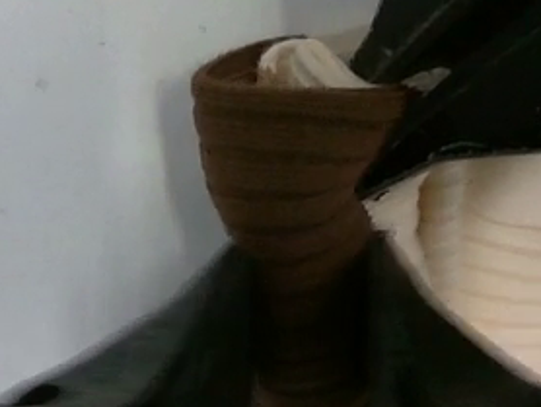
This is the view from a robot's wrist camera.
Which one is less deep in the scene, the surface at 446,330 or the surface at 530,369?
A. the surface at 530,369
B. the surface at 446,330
B

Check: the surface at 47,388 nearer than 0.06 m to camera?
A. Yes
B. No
B

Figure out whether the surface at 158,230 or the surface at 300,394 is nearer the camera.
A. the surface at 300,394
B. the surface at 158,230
A

